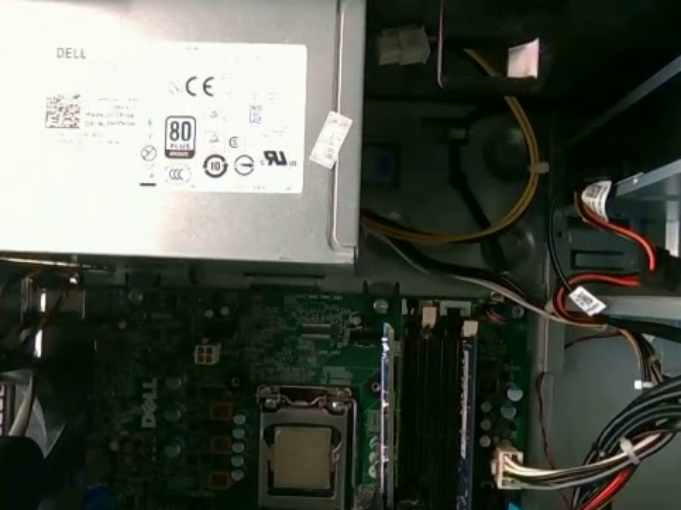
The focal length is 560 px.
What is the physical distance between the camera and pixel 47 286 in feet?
0.863

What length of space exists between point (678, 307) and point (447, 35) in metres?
0.113

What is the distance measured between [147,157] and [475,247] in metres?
0.195

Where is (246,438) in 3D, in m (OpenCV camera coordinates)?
(-0.050, 0.098, 0.292)

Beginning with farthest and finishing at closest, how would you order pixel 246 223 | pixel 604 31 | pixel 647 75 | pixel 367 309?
pixel 367 309 > pixel 647 75 > pixel 604 31 > pixel 246 223

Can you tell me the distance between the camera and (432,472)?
0.922 feet

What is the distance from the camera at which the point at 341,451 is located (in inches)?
11.33

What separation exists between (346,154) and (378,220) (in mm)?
127

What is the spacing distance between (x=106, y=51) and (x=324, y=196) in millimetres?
75

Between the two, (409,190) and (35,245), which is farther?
(409,190)

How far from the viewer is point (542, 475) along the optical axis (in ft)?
0.821

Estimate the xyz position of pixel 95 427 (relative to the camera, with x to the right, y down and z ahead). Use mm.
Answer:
(-132, 93, 297)

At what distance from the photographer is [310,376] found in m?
0.296

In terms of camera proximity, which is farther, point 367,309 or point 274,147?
point 367,309

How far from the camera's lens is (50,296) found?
0.864 ft

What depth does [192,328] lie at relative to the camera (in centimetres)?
30.0

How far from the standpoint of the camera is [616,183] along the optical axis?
0.779 feet

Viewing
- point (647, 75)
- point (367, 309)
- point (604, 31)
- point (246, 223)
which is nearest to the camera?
point (246, 223)

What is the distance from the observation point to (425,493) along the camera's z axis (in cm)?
28.1

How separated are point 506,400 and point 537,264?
0.252 feet

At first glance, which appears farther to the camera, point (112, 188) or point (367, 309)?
point (367, 309)

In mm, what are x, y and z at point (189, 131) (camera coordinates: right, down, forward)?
(-43, -35, 162)

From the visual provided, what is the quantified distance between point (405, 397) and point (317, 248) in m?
0.154
